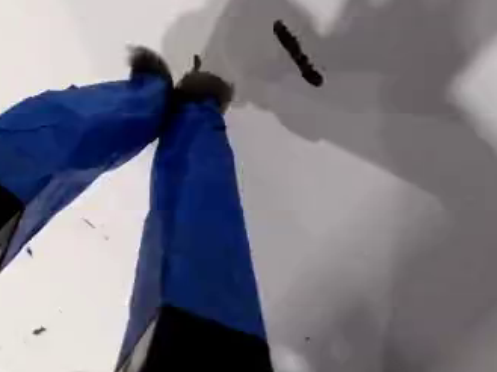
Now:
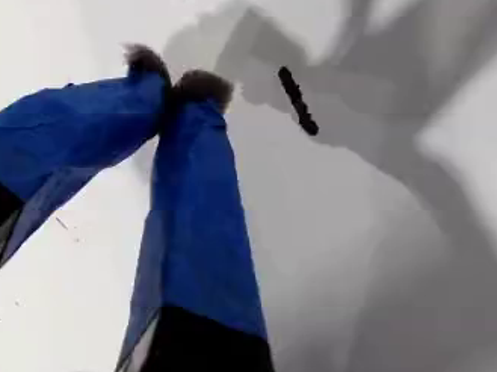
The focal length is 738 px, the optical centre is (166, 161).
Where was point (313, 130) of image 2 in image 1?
[317, 81]
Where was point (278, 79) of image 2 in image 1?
[275, 36]
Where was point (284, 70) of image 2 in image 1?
[279, 24]
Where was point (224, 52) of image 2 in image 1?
[214, 23]
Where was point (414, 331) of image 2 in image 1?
[453, 280]
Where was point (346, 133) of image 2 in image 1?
[347, 83]
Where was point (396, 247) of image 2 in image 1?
[418, 192]
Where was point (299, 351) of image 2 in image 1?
[340, 319]
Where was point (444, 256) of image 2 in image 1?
[470, 193]
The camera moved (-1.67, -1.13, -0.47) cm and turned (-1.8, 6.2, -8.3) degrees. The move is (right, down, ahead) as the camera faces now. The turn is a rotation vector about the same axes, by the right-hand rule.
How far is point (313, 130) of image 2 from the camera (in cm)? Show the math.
In image 1: (317, 81)
Lens distortion: small
With the camera's turn undone = (317, 81) rotated by (1.8, -6.2, 8.3) degrees = (247, 76)
Disparity in x = 247 − 313 = -66 px
Pixels from centre = 247 − 166 = 81 px
Depth = (focal length × move right − pixels from centre × move ahead) / disparity = (738 × (-1.67) − 81 × (-0.47)) / (-66) = (-1232.46 − (-38.07)) / (-66) = -1194.39 / (-66) = 18.1 cm
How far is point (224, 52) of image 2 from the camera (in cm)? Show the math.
In image 1: (214, 23)
Lens distortion: small
With the camera's turn undone = (214, 23) rotated by (1.8, -6.2, 8.3) degrees = (156, 2)
Disparity in x = 156 − 224 = -68 px
Pixels from centre = 156 − 166 = -10 px
Depth = (focal length × move right − pixels from centre × move ahead) / disparity = (738 × (-1.67) − (-10) × (-0.47)) / (-68) = (-1232.46 − 4.7) / (-68) = -1237.16 / (-68) = 18.2 cm
